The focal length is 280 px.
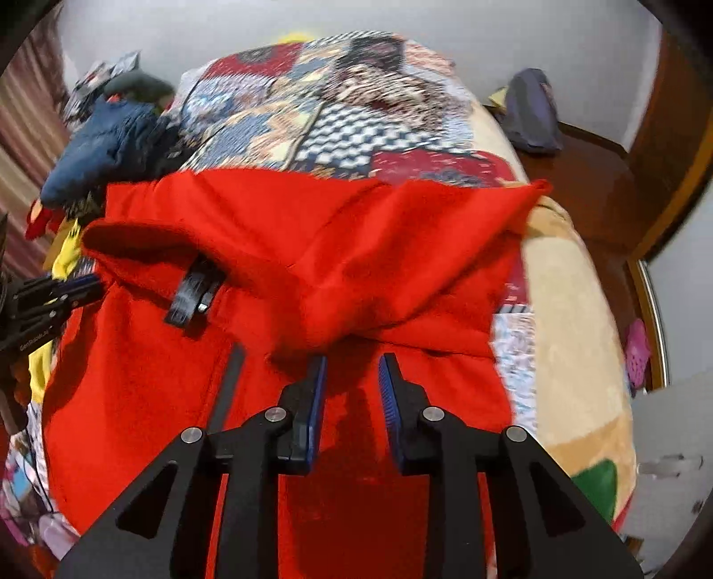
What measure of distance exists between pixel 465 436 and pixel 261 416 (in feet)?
0.196

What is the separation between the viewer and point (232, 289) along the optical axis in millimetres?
170

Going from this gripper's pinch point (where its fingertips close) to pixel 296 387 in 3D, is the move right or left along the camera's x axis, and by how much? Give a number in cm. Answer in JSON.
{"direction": "left", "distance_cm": 1.9}

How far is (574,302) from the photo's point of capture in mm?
176

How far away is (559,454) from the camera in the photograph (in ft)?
0.395

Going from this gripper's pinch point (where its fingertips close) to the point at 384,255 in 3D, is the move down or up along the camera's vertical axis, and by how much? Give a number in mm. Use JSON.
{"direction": "up", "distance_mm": 61}

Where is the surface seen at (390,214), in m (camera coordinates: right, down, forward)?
(0.029, -0.056, 0.184)

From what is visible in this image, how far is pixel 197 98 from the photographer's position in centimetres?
44.9

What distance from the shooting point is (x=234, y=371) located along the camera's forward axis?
0.146m

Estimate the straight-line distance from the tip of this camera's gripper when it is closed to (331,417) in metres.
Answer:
0.033

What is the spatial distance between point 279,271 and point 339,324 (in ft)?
0.156

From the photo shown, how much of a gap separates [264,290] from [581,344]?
0.784 ft

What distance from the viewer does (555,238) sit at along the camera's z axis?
0.207 metres

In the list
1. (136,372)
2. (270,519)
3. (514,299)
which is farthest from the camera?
(514,299)

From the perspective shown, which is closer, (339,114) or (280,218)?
(280,218)

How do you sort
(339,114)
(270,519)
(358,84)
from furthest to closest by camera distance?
(358,84) → (339,114) → (270,519)

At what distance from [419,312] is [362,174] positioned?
0.185 meters

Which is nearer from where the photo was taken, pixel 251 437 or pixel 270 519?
pixel 270 519

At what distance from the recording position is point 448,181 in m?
0.252

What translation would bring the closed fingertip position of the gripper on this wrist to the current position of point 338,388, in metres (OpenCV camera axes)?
(-0.007, 0.016, 0.019)

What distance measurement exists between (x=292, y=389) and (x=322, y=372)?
15 mm

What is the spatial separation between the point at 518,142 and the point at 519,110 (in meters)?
0.164

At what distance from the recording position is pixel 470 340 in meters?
0.160

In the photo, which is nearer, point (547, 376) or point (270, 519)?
point (270, 519)

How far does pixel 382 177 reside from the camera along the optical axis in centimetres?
27.8

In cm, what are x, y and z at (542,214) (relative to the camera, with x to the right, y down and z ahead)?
(20.7, -8.6, 23.1)

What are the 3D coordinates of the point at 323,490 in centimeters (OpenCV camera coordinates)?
(-1.3, 10.1, 11.6)
